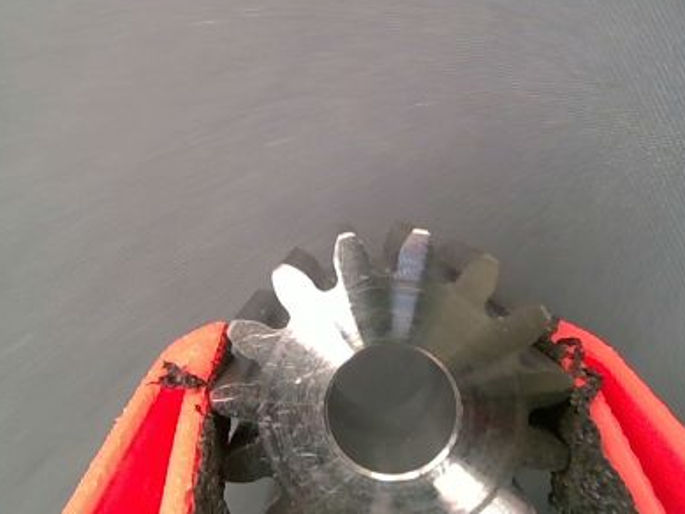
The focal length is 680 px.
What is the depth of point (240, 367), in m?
0.080
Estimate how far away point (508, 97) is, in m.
0.158
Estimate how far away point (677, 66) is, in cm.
16.1
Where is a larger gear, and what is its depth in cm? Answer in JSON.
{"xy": [398, 479], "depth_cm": 7.4}
